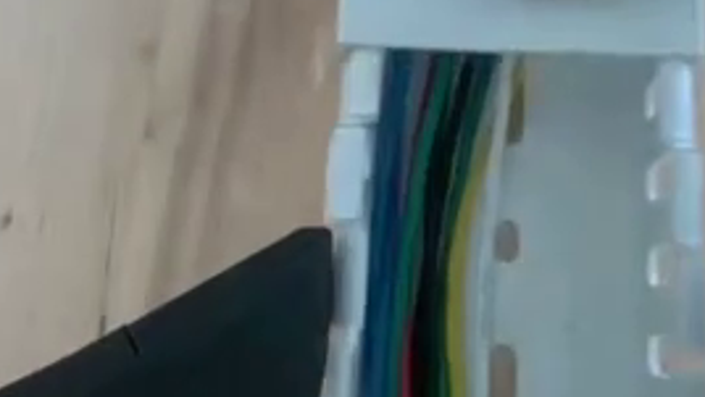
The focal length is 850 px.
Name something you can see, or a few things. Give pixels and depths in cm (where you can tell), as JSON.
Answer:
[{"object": "white slotted duct", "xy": [608, 298], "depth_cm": 15.3}, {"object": "cables", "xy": [422, 329]}]

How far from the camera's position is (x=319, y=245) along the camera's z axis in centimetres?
10.1

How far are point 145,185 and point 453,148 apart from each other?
61 mm

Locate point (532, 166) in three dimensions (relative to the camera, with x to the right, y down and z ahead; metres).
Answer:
(0.034, -0.006, 0.158)

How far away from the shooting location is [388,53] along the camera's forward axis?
0.133 m

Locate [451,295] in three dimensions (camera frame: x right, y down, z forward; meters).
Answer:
(0.017, 0.016, 0.144)

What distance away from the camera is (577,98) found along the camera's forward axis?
0.519 feet

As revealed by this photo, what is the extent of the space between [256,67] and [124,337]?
0.098 meters

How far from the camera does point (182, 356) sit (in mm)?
73

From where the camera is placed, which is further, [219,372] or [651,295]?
[651,295]

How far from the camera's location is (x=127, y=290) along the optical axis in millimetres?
164

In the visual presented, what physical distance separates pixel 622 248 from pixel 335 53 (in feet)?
0.217

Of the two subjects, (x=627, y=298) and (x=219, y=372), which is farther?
(x=627, y=298)

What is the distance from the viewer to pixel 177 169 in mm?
167

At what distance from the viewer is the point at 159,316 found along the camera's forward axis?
0.267 feet

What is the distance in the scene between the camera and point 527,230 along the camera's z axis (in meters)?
0.156

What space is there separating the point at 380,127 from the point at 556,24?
3.2 centimetres
